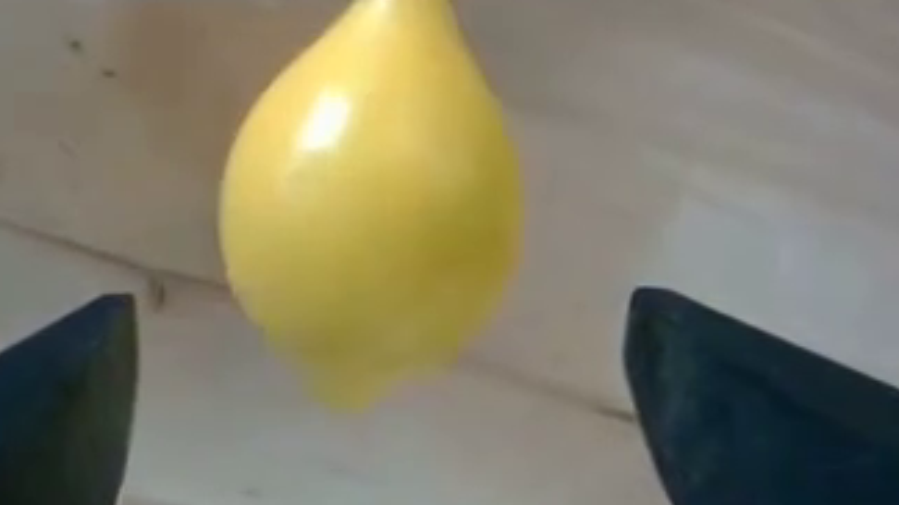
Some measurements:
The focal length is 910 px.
Prompt: State the lateral offset of the yellow lemon with respect to the gripper tips. Answer in centimeters.
Response: left: 0.4

Prompt: What up/down adjustment of the end effector, in its own frame, centers it on the yellow lemon, in centimeters?
Response: up: 1.5

Prompt: How far to go forward till I'm level with the yellow lemon, in centimeters? Just the number.
Response: 1.3

